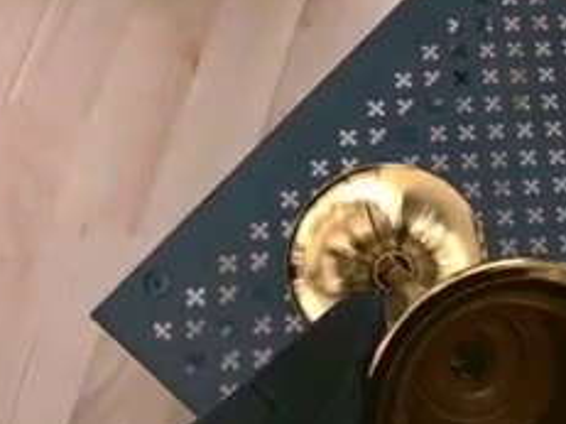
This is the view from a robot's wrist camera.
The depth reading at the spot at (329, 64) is 457 mm.
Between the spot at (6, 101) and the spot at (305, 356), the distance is 423 mm.
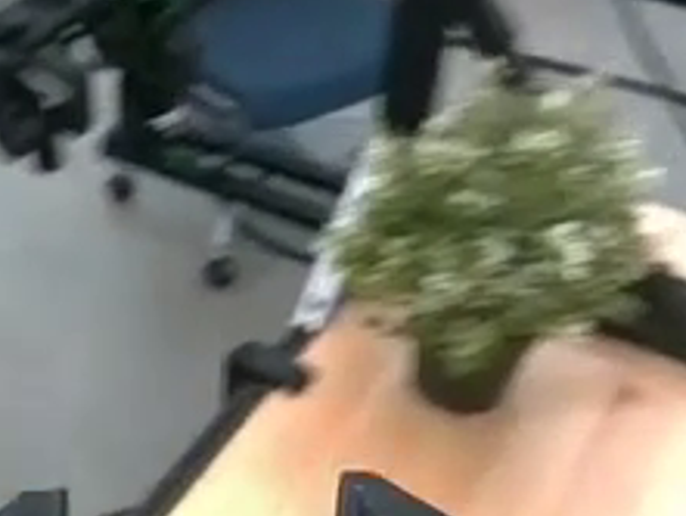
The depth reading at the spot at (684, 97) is 2827 mm.
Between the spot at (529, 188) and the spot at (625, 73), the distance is 2485 mm.
